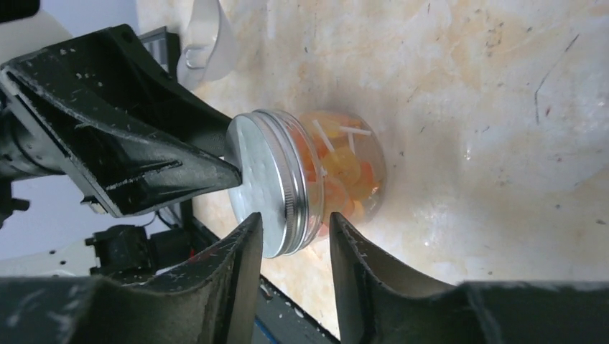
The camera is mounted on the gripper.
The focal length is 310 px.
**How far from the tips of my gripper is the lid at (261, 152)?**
37 mm

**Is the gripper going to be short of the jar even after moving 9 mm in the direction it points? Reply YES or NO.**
YES

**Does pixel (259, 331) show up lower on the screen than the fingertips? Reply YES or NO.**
YES

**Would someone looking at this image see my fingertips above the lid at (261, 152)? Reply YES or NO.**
NO

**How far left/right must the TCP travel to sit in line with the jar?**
Right: 6 mm

